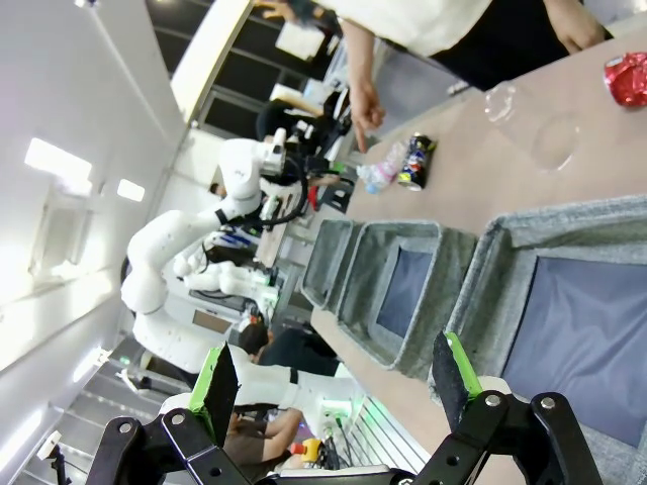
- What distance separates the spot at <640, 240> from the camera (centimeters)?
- about 24.0cm
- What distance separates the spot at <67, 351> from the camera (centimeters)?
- about 306.5cm
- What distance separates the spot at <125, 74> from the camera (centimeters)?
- about 279.6cm
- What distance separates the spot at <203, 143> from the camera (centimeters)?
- about 543.6cm
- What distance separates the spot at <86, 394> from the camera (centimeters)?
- about 331.0cm
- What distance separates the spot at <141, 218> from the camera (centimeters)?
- about 468.5cm
